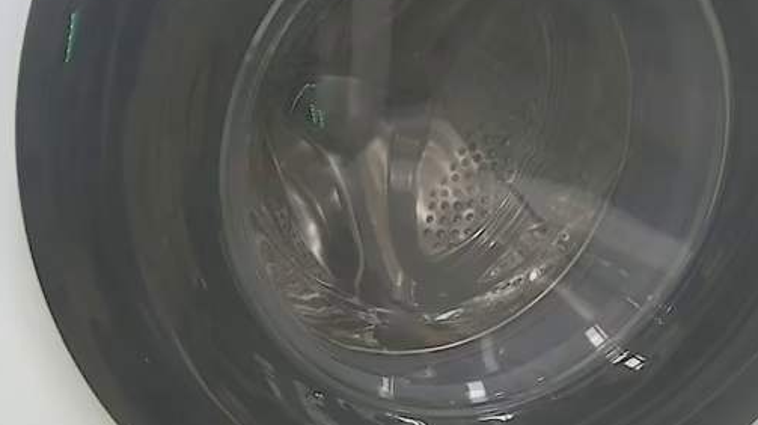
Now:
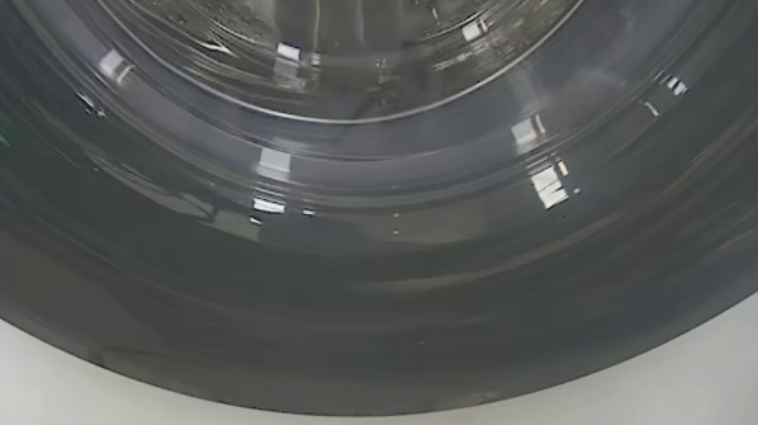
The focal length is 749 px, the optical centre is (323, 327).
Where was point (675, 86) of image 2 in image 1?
[676, 295]
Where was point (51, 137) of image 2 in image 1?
[300, 404]
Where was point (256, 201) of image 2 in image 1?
[422, 416]
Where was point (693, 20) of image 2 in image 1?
[677, 255]
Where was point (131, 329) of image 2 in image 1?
out of view
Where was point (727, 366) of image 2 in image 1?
out of view
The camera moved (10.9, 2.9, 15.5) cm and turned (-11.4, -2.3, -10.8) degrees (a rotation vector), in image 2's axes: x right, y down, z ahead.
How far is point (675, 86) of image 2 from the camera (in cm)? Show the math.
Same point in image 1: (676, 295)
Lens distortion: small
Corrected for the turn = (676, 295) rotated by (11.4, 2.3, 10.8) degrees = (735, 215)
Parallax in y = 215 − 86 = 129 px
Pixels from centre = 215 − 327 = -112 px
Depth = (focal length × move down − pixels from centre × move ahead) ÷ parallax = (749 × 2.9 − (-112) × 15.5) ÷ 129 = (2172.1 − (-1736)) ÷ 129 = 3908.1 ÷ 129 = 30.3 cm
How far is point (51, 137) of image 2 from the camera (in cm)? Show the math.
Same point in image 1: (300, 404)
Lens distortion: small
Corrected for the turn = (300, 404) rotated by (11.4, 2.3, 10.8) degrees = (330, 252)
Parallax in x = 330 − 51 = 279 px
Pixels from centre = 330 − 323 = 7 px
Depth = (focal length × move right − pixels from centre × move ahead) ÷ parallax = (749 × 10.9 − 7 × 15.5) ÷ 279 = (8164.1 − 108.5) ÷ 279 = 8055.6 ÷ 279 = 28.9 cm
